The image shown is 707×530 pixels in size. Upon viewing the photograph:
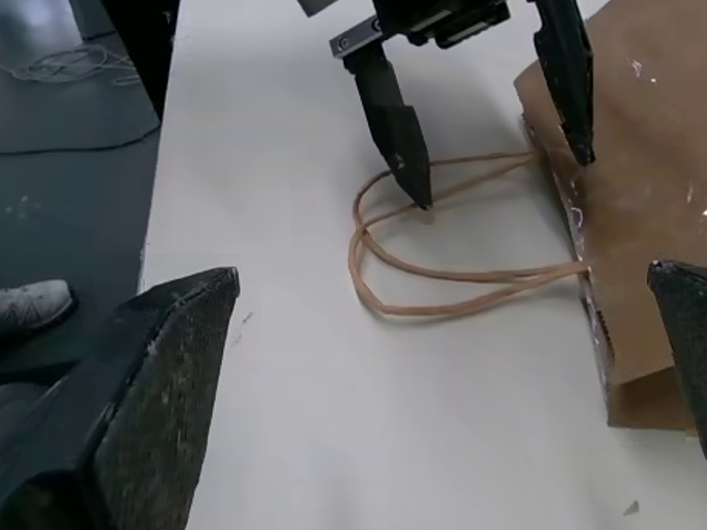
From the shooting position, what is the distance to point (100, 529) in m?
0.061

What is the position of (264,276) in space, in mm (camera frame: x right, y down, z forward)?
(-36, 5, 254)

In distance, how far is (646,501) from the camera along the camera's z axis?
0.618ft

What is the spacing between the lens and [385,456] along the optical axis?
0.200 metres

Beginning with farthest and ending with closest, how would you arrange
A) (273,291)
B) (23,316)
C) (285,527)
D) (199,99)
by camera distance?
1. (23,316)
2. (199,99)
3. (273,291)
4. (285,527)

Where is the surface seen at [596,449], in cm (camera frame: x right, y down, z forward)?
(8.0, 6.1, 20.0)

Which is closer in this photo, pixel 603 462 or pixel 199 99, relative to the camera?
pixel 603 462

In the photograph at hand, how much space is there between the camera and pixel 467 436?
0.204 m

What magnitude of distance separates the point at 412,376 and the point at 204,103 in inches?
8.19

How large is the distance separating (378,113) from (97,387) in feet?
0.682

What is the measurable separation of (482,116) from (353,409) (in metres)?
0.183

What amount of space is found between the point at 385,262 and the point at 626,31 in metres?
0.145

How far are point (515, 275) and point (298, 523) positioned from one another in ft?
0.412

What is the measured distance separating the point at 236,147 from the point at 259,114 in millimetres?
30

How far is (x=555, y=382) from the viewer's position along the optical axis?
0.710 ft

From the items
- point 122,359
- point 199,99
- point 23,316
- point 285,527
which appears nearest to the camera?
point 122,359

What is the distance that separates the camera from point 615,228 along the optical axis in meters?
0.231

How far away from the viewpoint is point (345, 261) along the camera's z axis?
0.257 meters

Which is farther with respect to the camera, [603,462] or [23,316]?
[23,316]

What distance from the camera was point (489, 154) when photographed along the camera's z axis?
0.301 m

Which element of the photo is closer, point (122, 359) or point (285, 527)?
point (122, 359)

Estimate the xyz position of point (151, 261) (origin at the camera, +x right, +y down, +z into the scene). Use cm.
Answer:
(-8.5, -0.2, 26.3)

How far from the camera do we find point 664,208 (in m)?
0.214
